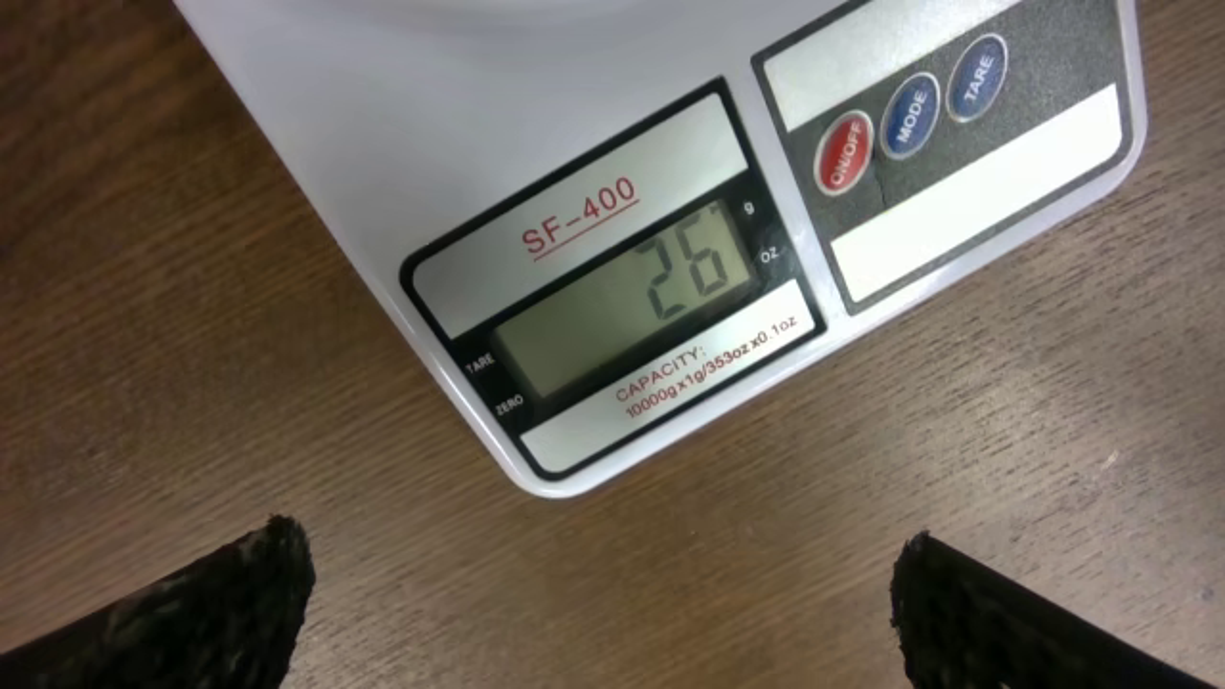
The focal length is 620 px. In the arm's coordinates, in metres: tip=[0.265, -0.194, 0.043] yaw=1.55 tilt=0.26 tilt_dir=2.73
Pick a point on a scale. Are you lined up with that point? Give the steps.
Scale: pixel (644, 192)
Going straight down, the gripper lands at: (591, 467)
Error right in the image ~ 0.009 m
Error up in the image ~ 0.057 m
Image right, in the arm's axes = (cos(yaw), sin(yaw)) = (cos(1.55), sin(1.55)) = (0.021, 1.000)
Image up, in the arm's axes = (-sin(yaw), cos(yaw)) = (-1.000, 0.021)
Move = error right * image right + error up * image up = 0.009 * (0.021, 1.000) + 0.057 * (-1.000, 0.021) = (-0.057, 0.010) m
Target = tip + move = (0.265, -0.194) + (-0.057, 0.010) = (0.208, -0.184) m
Length of the move = sqrt((-0.057)**2 + 0.010**2) = 0.058 m
Lined up (within 0.02 m)? 0.058 >= 0.02, so no
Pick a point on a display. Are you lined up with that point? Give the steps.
Display: pixel (682, 268)
Going straight down, the gripper lands at: (591, 467)
Error right in the image ~ 0.017 m
Error up in the image ~ 0.042 m
Image right, in the arm's axes = (cos(yaw), sin(yaw)) = (cos(1.55), sin(1.55)) = (0.021, 1.000)
Image up, in the arm's axes = (-sin(yaw), cos(yaw)) = (-1.000, 0.021)
Move = error right * image right + error up * image up = 0.017 * (0.021, 1.000) + 0.042 * (-1.000, 0.021) = (-0.042, 0.018) m
Target = tip + move = (0.265, -0.194) + (-0.042, 0.018) = (0.223, -0.176) m
Length of the move = sqrt((-0.042)**2 + 0.018**2) = 0.046 m
Lined up (within 0.02 m)? 0.046 >= 0.02, so no
